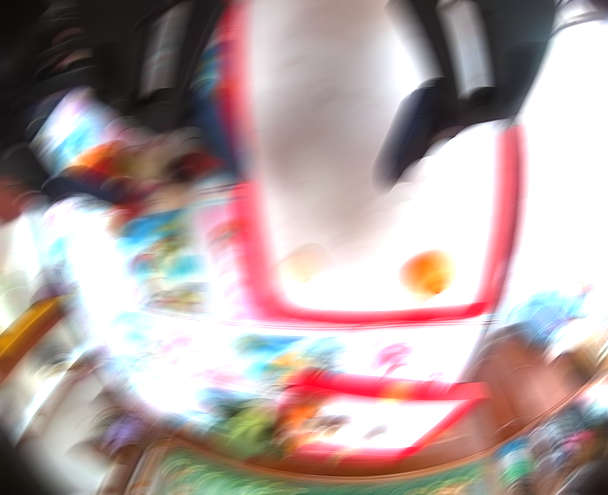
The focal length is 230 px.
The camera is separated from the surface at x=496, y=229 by 5.9 inches.
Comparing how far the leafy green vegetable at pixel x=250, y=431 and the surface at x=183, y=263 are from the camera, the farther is the leafy green vegetable at pixel x=250, y=431.
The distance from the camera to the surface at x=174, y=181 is 6.4 inches.
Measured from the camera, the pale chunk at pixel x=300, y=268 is 6.9 inches away.
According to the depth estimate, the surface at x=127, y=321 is 11.1 inches from the camera.
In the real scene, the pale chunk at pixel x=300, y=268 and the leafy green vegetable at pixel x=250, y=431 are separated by 11.4 inches, point to point.
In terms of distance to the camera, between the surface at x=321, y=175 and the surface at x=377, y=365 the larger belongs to the surface at x=377, y=365.
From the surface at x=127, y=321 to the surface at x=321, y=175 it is 15.1 inches.
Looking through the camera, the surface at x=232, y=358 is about 10.5 inches away.
